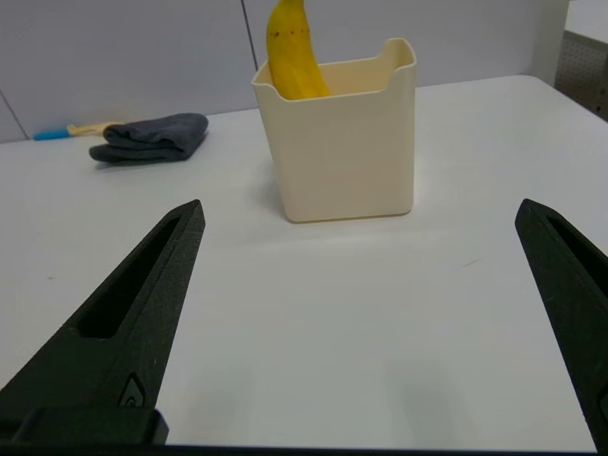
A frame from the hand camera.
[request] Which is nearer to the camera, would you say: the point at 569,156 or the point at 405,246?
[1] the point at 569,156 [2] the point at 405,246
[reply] 2
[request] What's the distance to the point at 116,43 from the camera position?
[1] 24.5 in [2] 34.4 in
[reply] 1
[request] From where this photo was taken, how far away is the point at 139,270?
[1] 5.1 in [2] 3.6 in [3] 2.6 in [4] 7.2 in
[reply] 2
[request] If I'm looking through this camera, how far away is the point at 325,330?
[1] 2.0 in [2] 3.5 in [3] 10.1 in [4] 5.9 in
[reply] 3
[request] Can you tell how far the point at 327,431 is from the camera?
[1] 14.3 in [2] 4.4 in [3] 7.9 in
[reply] 3
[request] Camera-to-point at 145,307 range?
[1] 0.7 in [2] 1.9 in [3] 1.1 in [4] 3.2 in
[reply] 4
